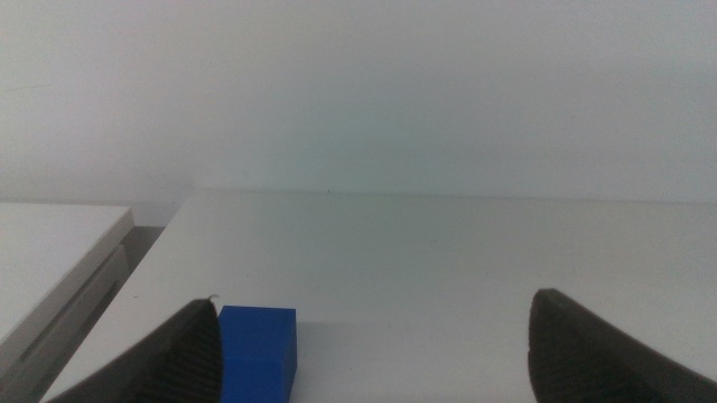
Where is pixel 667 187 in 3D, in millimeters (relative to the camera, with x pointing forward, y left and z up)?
(624, -378, 17)

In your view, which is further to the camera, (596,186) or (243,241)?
(596,186)

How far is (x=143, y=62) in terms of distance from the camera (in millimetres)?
574

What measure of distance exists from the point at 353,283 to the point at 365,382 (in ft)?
0.391

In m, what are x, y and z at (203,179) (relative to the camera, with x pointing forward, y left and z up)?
(0.636, 0.193, 0.028)

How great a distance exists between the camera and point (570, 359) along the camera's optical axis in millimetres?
99

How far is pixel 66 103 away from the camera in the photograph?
59.7 centimetres

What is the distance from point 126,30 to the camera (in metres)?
0.560

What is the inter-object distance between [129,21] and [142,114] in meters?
0.104

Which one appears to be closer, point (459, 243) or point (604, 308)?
point (604, 308)

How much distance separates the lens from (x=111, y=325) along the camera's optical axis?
1.342 ft

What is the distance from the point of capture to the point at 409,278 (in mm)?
475

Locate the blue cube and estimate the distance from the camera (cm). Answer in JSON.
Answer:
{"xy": [259, 353], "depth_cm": 30.8}

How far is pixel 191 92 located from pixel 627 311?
501 millimetres

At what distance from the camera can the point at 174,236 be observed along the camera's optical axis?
0.536 metres

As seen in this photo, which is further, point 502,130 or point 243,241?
point 502,130

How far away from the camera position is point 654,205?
0.624 m

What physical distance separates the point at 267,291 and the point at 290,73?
257 mm
